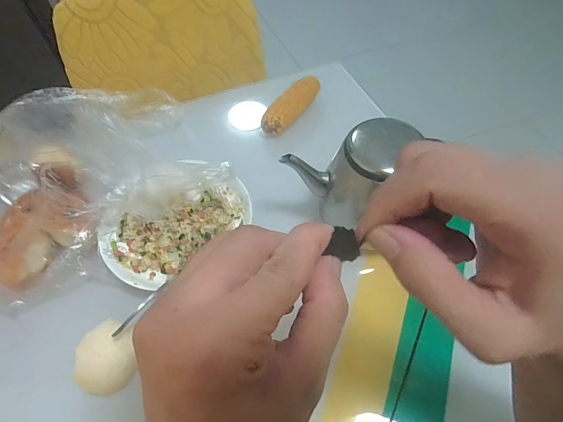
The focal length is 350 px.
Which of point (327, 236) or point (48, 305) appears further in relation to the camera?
point (48, 305)

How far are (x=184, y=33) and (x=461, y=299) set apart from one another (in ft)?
2.27

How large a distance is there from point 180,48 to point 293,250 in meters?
0.65

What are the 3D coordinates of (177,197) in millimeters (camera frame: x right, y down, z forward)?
(-148, -19, 492)

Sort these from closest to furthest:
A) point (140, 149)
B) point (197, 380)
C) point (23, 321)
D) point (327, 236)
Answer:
point (197, 380), point (327, 236), point (23, 321), point (140, 149)

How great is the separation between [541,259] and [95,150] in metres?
0.49

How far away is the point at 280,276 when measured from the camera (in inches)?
5.54

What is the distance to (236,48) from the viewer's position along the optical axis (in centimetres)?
69.1

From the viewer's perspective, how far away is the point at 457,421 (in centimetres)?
38.0

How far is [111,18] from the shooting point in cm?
61.9

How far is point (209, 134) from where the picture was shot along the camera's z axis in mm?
655

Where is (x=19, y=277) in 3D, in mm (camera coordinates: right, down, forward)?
(-316, 80, 415)

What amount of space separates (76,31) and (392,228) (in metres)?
0.70

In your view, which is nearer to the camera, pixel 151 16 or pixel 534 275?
pixel 534 275

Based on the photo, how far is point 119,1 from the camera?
0.61 metres

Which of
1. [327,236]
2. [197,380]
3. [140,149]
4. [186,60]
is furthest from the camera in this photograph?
[186,60]

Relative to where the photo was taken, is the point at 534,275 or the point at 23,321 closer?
the point at 534,275

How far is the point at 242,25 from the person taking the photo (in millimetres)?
666

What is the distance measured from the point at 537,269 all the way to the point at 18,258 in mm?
489

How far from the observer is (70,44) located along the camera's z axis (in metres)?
0.62

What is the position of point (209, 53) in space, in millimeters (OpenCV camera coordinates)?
(-143, -314, 689)

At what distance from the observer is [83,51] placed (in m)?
0.64

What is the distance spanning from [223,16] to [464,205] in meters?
0.66
